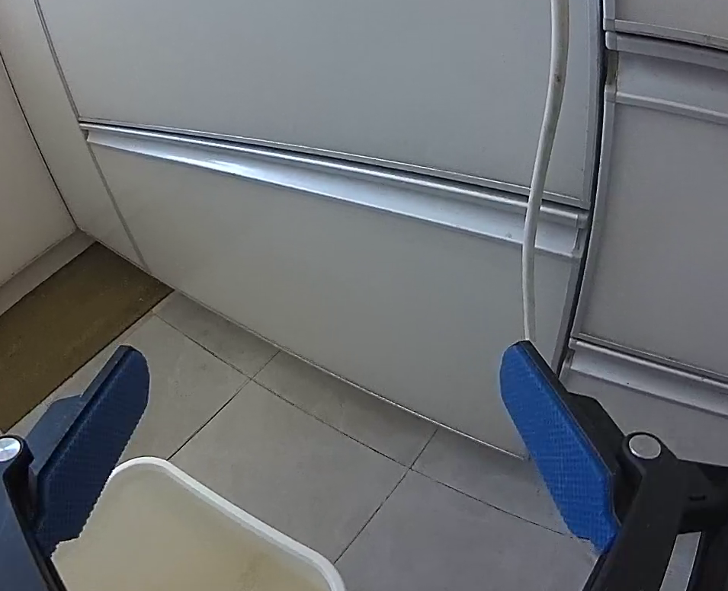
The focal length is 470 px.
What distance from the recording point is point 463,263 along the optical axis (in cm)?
34.3

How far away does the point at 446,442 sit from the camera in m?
0.61

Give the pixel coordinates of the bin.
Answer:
(311, 581)

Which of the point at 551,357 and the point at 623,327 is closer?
the point at 623,327

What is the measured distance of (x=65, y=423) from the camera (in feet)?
0.24

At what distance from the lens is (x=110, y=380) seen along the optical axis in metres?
0.09

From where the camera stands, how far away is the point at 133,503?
342 mm

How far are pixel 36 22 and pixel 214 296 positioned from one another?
1.738ft

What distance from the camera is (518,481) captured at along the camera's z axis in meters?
0.55

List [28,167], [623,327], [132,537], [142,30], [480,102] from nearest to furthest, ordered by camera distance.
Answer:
1. [480,102]
2. [623,327]
3. [132,537]
4. [142,30]
5. [28,167]

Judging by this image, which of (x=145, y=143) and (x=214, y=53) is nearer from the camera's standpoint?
(x=214, y=53)

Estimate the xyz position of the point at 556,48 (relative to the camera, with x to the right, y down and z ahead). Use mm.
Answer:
(79, -94, 156)

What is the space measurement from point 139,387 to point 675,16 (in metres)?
0.24

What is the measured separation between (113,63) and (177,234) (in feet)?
0.85

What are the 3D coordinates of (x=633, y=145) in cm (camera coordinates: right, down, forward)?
(14.4, -7.2, 20.9)

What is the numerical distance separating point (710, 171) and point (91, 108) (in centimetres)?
71.4

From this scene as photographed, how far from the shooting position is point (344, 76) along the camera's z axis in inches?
11.49

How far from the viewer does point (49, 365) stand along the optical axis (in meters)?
0.80

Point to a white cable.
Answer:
(559,25)
